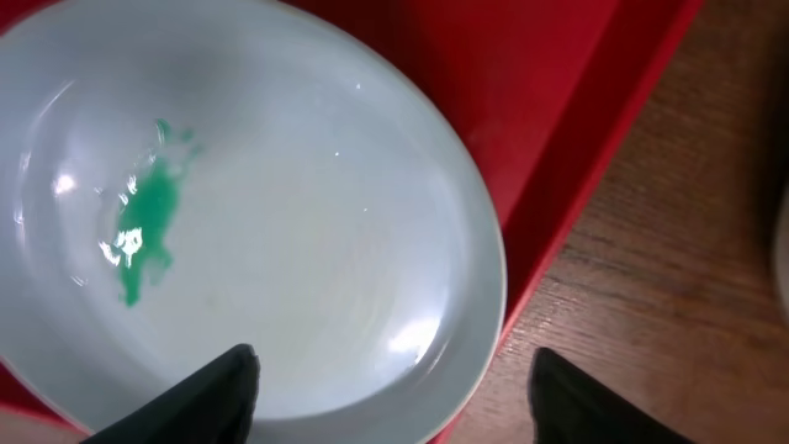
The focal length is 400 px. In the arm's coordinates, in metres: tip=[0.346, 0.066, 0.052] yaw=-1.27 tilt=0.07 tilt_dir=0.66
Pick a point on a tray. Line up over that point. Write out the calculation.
Tray: pixel (535, 69)
Going straight down, the gripper lands at: (395, 264)
Offset right in the image ≈ 0.044 m
Offset up in the image ≈ 0.066 m
Image right, in the arm's axes = (cos(yaw), sin(yaw)) = (cos(-1.27), sin(-1.27)) = (0.296, -0.955)
Image up, in the arm's axes = (-sin(yaw), cos(yaw)) = (0.955, 0.296)
Move = offset right × image right + offset up × image up = 0.044 × (0.296, -0.955) + 0.066 × (0.955, 0.296) = (0.076, -0.022) m
Goal = tip + move = (0.346, 0.066) + (0.076, -0.022) = (0.422, 0.044) m
Length of the move = √(0.076² + (-0.022)²) = 0.079 m
Lined up before the move (within 0.02 m)? 0.079 ≥ 0.02, so no
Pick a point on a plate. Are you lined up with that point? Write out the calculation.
Plate: pixel (244, 201)
Going straight down, the gripper lands at: (395, 264)
Offset right in the image ≈ -0.053 m
Offset up in the image ≈ 0.023 m
Image right, in the arm's axes = (cos(yaw), sin(yaw)) = (cos(-1.27), sin(-1.27)) = (0.296, -0.955)
Image up, in the arm's axes = (-sin(yaw), cos(yaw)) = (0.955, 0.296)
Move = offset right × image right + offset up × image up = -0.053 × (0.296, -0.955) + 0.023 × (0.955, 0.296) = (0.006, 0.057) m
Goal = tip + move = (0.346, 0.066) + (0.006, 0.057) = (0.352, 0.123) m
Length of the move = √(0.006² + 0.057²) = 0.057 m
Lined up (within 0.02 m)? 0.057 ≥ 0.02, so no
